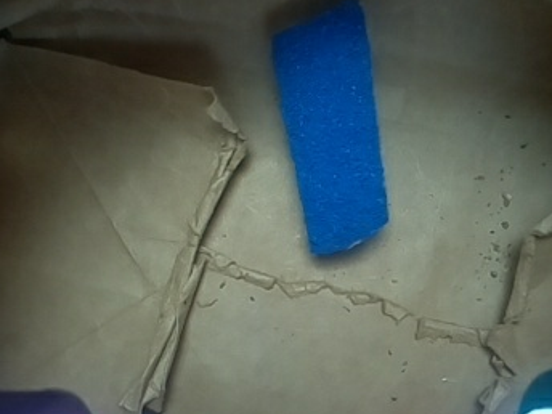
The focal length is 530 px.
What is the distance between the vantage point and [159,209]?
0.174 m

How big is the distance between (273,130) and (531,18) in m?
0.085

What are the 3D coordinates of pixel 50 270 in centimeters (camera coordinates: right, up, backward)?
(-7.5, -2.1, -17.5)

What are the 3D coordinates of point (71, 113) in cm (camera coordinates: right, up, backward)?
(-6.9, 3.2, -18.0)

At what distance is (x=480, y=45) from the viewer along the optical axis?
16.7cm

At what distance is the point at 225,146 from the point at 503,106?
0.092 m

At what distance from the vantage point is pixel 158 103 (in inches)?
6.84

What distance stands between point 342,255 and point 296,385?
45 mm

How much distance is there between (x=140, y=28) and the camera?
0.586 feet

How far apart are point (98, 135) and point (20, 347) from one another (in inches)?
2.96

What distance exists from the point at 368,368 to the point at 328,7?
0.114 metres

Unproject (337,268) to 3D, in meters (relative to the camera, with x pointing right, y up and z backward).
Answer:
(0.020, -0.020, -0.172)

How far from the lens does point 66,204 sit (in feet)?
0.583

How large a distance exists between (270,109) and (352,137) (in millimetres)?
36

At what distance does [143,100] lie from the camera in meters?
0.175

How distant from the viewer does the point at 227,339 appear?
0.170m

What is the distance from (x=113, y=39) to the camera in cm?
18.0

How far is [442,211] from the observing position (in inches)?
6.80
